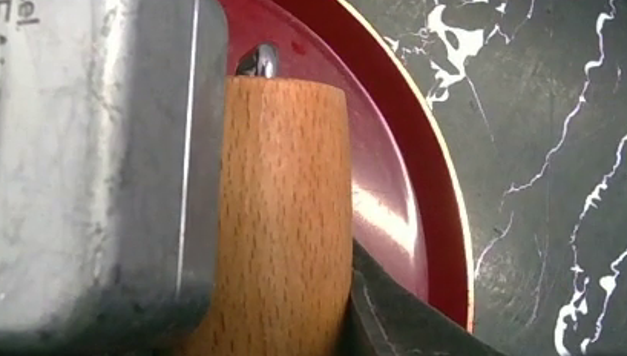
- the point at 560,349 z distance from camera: 295 millimeters
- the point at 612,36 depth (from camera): 316 millimeters
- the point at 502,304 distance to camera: 294 millimeters
